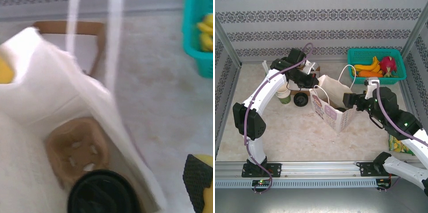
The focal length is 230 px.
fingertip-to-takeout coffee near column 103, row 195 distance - 21.4 cm
